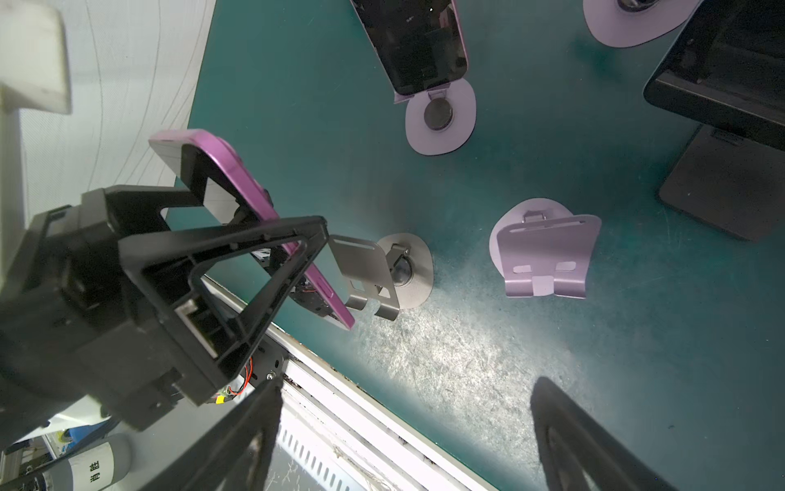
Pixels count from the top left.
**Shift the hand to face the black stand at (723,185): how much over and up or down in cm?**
24.3 centimetres right, 2.6 centimetres up.

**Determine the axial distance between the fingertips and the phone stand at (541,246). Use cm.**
~9.8 centimetres.

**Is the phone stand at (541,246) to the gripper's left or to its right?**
Right.

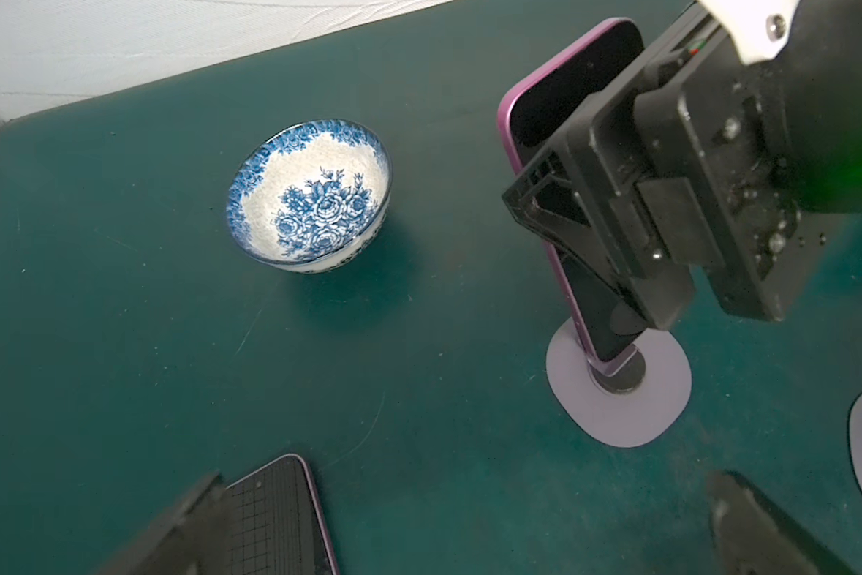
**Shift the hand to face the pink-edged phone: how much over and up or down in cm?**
3.1 centimetres right, 4.4 centimetres up.

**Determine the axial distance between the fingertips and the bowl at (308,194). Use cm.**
~30.3 centimetres.

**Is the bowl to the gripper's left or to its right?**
Left.

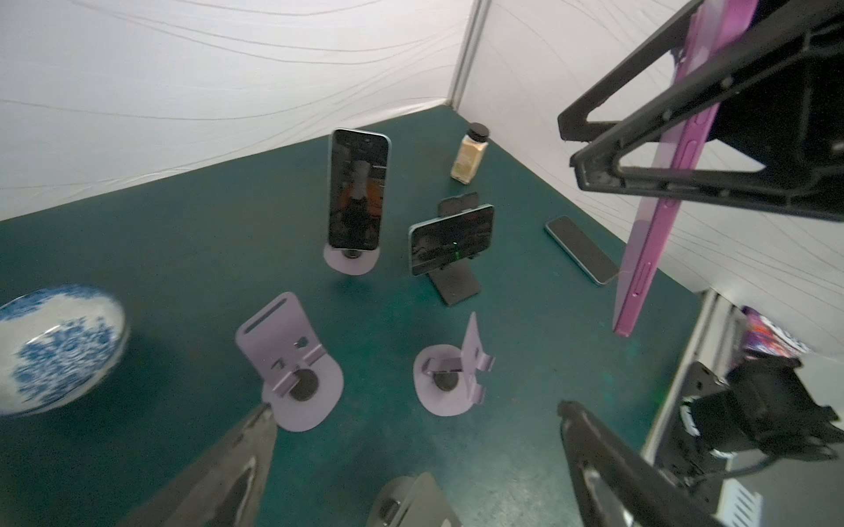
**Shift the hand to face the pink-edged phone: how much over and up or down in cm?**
10.2 centimetres right, 10.9 centimetres up.

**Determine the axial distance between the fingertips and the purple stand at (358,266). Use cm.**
~33.6 centimetres.

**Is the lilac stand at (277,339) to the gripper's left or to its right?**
Left.

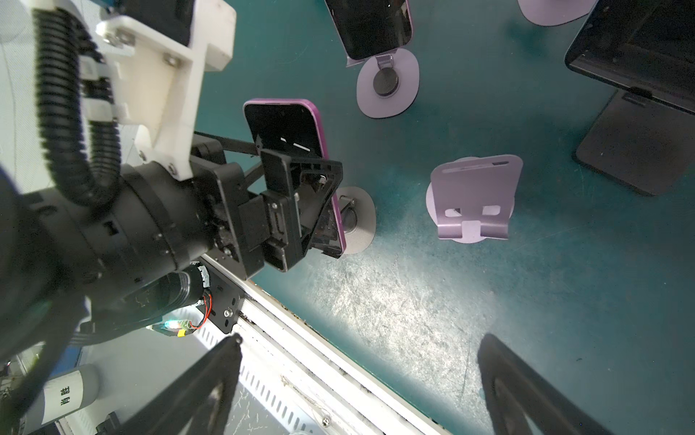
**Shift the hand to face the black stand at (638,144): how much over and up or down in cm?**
24.1 centimetres right, 4.1 centimetres up.

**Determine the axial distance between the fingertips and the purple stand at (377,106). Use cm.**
~27.5 centimetres.

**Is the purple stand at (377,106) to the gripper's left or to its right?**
Right.

